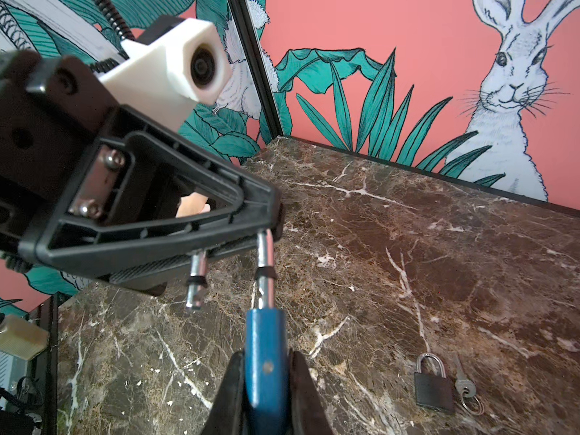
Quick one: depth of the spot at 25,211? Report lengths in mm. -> About 78 mm
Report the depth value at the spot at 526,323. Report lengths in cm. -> About 29 cm
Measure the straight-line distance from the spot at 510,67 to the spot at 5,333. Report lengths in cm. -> About 87 cm
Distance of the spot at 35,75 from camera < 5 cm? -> No
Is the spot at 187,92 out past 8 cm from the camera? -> Yes
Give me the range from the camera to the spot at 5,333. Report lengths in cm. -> About 37 cm
